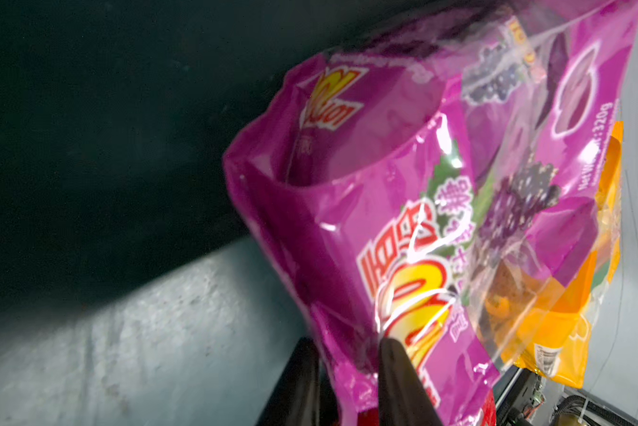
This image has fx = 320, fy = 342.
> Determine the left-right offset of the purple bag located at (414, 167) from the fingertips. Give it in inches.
0.6 to the right
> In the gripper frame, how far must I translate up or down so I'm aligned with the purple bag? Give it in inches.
2.2 up
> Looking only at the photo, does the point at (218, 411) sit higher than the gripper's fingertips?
no
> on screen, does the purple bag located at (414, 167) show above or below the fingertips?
above
